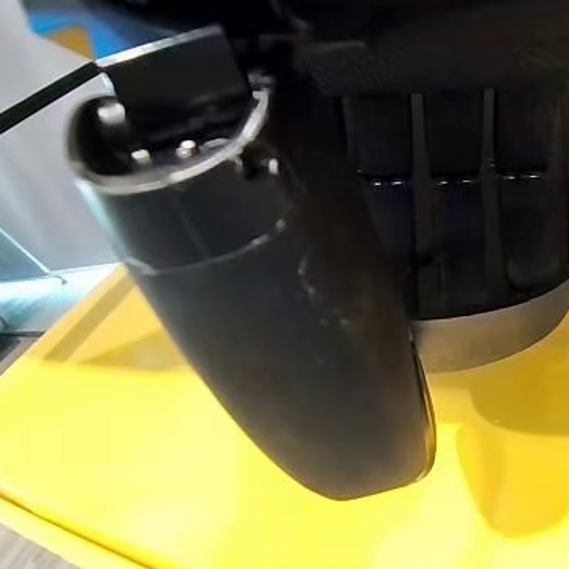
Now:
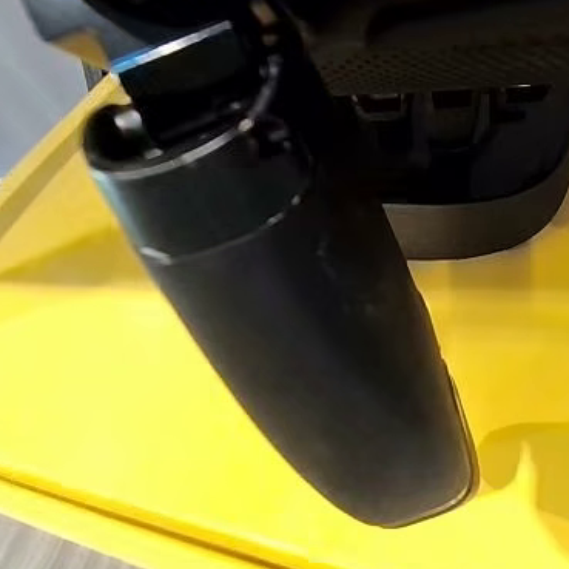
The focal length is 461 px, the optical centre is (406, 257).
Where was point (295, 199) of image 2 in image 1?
on the gripper
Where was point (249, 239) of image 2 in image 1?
on the gripper
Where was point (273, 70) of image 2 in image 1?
on the gripper
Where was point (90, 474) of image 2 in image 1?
[139, 531]
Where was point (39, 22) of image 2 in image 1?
on the gripper
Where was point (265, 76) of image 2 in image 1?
on the gripper
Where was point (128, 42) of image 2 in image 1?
on the gripper
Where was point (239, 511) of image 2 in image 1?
out of view
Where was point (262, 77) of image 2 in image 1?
on the gripper
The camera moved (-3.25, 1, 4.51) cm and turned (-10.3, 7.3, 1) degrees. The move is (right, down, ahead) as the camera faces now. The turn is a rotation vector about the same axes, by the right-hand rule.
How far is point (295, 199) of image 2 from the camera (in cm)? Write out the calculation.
In image 1: it moves with the camera, so can't triangulate
Depth by eye ≈ 6.7 cm
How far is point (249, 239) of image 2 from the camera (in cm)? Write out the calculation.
In image 1: it moves with the camera, so can't triangulate
Depth by eye ≈ 6.5 cm
